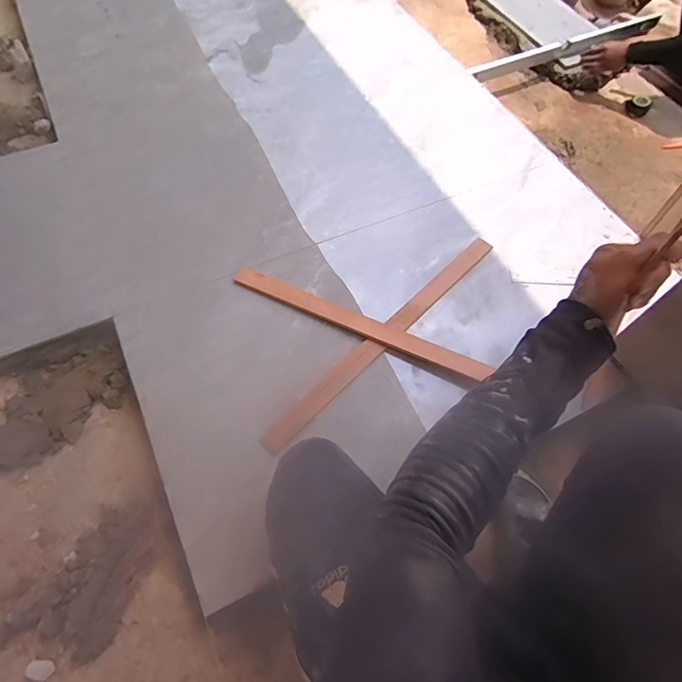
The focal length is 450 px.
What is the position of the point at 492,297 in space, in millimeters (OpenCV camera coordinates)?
(338, -98, 1004)

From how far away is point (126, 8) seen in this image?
5.195 feet

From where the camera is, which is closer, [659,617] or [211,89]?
[659,617]

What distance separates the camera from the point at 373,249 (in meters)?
1.068

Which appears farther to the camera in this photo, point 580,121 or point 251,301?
point 580,121

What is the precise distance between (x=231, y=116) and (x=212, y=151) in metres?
0.141

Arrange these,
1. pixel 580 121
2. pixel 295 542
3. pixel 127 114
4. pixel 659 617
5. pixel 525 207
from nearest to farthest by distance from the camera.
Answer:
pixel 659 617, pixel 295 542, pixel 525 207, pixel 127 114, pixel 580 121

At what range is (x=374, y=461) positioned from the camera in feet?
2.686

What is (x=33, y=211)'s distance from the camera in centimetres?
107.7

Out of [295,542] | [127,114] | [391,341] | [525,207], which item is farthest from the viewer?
[127,114]

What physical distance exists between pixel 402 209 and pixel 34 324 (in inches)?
34.13

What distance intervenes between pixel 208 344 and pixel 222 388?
10.4 cm

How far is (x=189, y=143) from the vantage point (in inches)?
46.80

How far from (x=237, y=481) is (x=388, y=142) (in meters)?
0.973

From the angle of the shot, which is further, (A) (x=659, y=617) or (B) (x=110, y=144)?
(B) (x=110, y=144)

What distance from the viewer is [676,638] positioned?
1.218 feet

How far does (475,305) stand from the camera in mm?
994

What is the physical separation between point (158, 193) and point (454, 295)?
75.7 cm

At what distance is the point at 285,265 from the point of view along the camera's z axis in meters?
1.022

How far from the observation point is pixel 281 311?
0.955 m

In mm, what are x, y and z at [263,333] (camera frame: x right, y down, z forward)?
(-160, -15, 929)

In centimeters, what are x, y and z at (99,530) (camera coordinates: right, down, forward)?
(-41.9, 32.8, 78.0)

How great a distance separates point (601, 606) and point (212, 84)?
4.935ft
